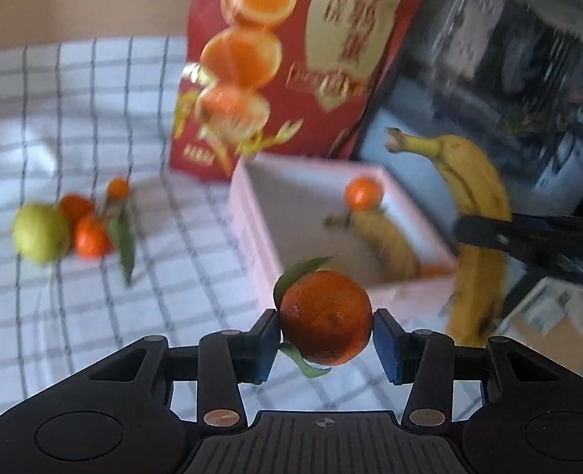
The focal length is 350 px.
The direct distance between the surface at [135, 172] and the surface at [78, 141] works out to 87 mm.
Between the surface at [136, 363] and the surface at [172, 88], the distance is 420 mm.
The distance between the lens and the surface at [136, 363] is 82 mm.
